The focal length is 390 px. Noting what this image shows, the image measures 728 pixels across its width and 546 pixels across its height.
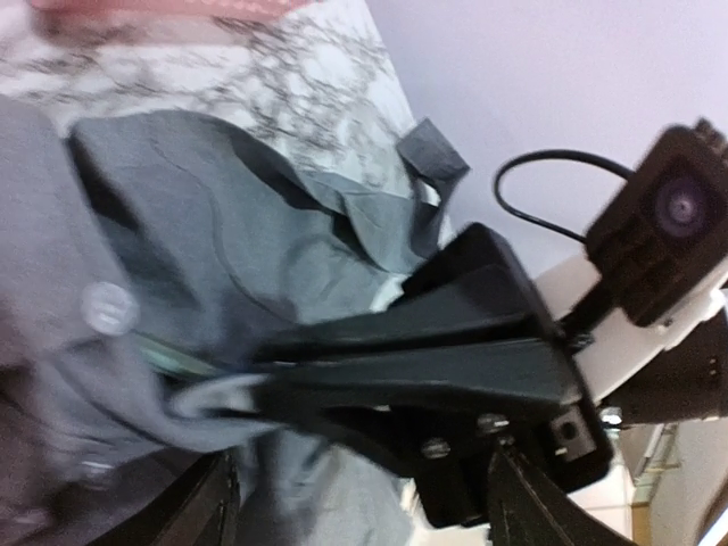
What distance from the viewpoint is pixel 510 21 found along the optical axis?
1.579 feet

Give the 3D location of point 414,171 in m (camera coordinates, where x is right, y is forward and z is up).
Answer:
(0.071, 0.501, 0.127)

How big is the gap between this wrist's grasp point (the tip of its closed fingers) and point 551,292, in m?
0.088

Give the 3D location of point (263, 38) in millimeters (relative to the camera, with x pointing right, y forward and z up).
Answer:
(-75, 257, 176)

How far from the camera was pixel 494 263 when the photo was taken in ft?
0.404

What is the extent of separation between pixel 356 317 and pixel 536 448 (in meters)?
0.075

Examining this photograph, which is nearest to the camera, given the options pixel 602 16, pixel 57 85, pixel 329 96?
pixel 57 85

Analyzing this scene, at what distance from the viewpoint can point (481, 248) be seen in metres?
0.128

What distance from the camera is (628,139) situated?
1.659 feet

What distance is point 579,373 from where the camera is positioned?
111mm

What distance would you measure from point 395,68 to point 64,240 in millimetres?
605

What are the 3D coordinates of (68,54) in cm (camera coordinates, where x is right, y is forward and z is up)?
(-13.3, 12.4, 9.7)

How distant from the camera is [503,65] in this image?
52.2 cm

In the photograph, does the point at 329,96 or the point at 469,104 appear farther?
the point at 469,104

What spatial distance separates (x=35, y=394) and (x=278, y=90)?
0.258m

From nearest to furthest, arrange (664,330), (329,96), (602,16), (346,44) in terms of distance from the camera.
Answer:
1. (664,330)
2. (329,96)
3. (346,44)
4. (602,16)

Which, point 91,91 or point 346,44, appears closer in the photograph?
point 91,91

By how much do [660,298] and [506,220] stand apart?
0.604 meters

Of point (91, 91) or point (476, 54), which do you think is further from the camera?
point (476, 54)

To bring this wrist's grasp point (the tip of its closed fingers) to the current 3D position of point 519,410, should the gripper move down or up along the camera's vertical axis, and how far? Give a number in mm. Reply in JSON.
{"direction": "up", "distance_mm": 17}

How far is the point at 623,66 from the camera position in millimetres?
451

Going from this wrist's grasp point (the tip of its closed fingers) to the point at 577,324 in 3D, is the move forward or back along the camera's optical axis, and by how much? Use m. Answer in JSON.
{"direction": "forward", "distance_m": 0.021}

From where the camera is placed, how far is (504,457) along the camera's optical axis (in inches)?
3.27

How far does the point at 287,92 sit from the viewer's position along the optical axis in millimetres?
276

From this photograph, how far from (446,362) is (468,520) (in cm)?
7.0

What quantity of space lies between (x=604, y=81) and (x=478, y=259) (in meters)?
0.565

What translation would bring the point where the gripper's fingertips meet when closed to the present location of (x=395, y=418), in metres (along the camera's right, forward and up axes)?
(0.010, 0.016, 0.008)
